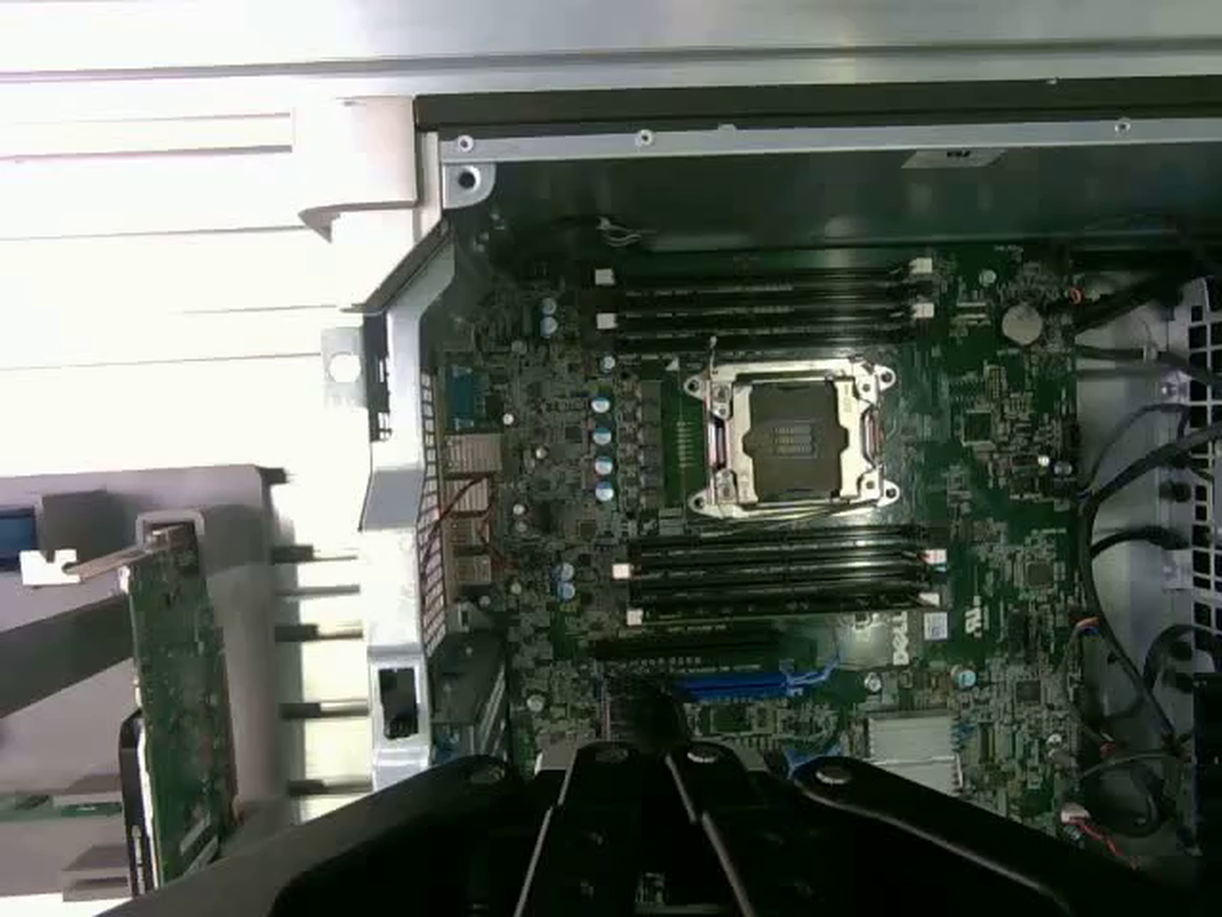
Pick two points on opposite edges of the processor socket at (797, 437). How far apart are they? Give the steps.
Real size ≈ 8.1 cm
Edge pixels: (710, 442), (877, 434)
Size in pixels = √((877 - 710)² + (442 - 434)²) = 167 px
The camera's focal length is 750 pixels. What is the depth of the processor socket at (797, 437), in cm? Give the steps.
Distance from the camera = focal length × real size / size in pixels = 750 × 8.1 / 167 = 36.4 cm
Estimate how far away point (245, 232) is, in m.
0.370
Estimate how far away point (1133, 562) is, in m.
0.385
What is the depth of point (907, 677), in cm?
36.9
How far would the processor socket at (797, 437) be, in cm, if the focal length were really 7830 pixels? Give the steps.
Distance from the camera = focal length × real size / size in pixels = 7830 × 8.1 / 167 = 379.8 cm
